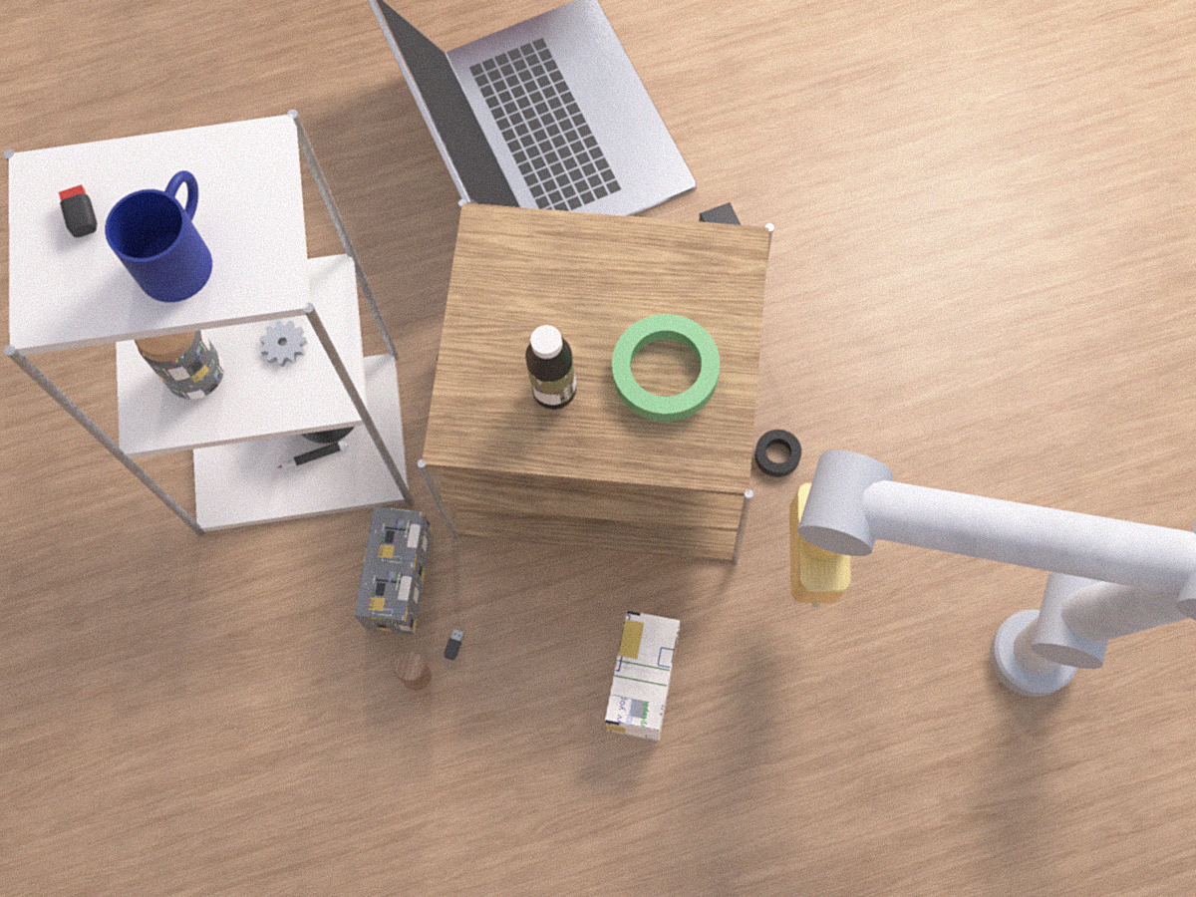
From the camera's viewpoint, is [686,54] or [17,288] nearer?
[17,288]

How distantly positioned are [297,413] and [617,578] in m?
0.455

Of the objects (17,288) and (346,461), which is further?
(346,461)

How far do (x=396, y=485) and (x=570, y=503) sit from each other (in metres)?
0.266

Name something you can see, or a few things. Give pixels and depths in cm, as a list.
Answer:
- box (394, 570): 170.2 cm

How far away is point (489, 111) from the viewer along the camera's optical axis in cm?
198.0

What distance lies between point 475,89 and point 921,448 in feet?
2.542

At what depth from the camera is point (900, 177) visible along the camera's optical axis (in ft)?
6.356

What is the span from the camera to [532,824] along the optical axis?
167.5 centimetres

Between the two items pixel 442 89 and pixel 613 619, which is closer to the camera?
pixel 613 619

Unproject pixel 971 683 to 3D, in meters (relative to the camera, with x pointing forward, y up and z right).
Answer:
(1.711, -0.276, 0.439)

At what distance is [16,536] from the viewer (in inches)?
71.36

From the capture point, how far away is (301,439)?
182.7 centimetres

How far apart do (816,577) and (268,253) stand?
65.7 centimetres

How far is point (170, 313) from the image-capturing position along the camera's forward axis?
1275mm

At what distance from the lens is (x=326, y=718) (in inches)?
67.86

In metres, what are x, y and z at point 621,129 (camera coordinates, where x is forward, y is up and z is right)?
(1.963, 0.431, 0.032)

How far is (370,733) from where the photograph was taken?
1716mm
